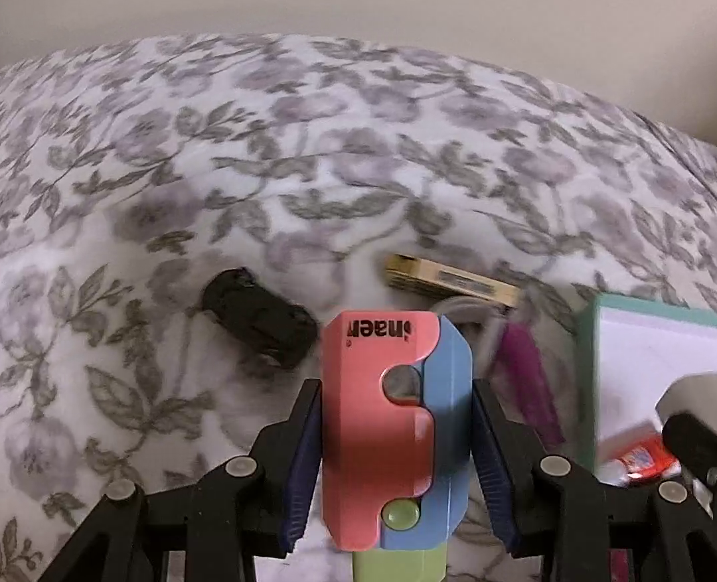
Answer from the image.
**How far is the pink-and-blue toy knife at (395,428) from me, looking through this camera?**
105 mm

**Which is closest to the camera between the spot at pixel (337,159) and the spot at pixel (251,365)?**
The spot at pixel (251,365)

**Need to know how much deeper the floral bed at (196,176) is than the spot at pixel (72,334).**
62 mm

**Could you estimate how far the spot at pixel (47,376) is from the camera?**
216 mm

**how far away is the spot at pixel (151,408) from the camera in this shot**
215 mm

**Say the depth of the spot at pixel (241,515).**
70 mm

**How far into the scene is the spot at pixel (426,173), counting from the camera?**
295 mm

